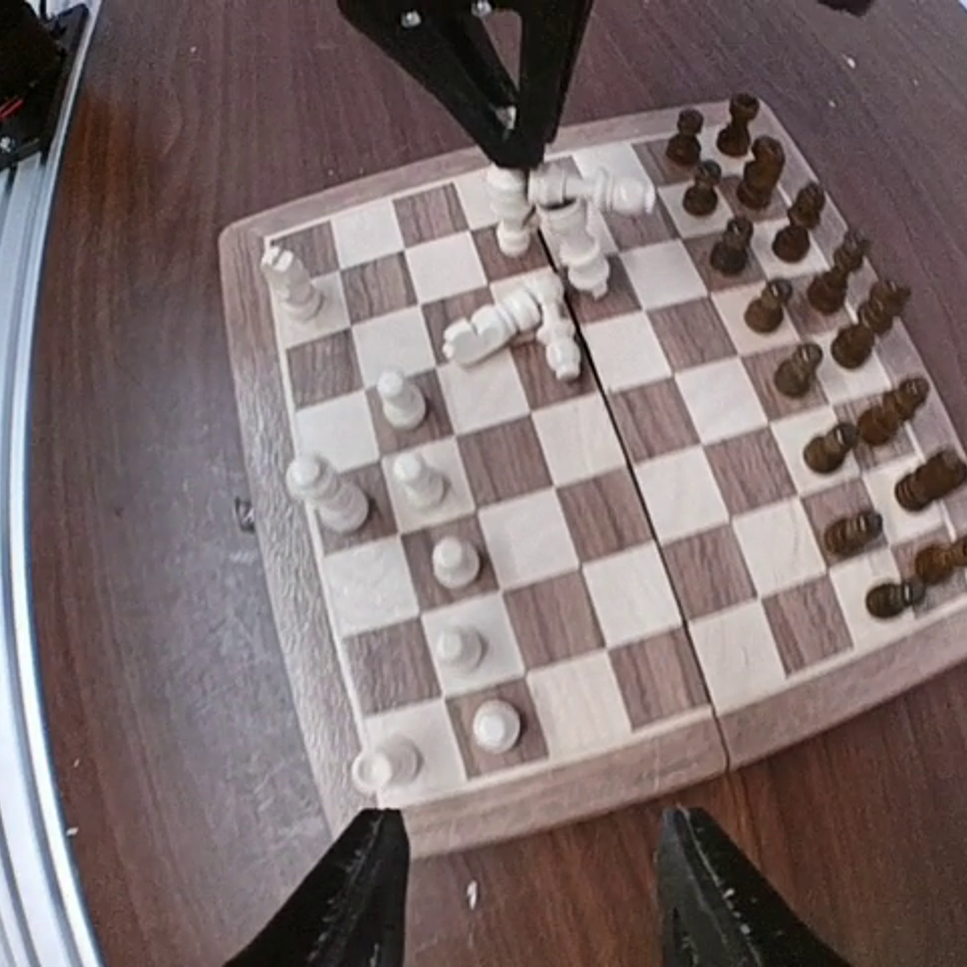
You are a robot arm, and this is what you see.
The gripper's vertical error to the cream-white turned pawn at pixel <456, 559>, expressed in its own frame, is 3.2 cm down.
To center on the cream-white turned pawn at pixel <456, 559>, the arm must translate left.
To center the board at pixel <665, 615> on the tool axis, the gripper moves 4.9 cm right and 5.1 cm down.
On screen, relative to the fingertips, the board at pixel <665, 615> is higher.
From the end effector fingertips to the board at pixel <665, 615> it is 15.0 cm.
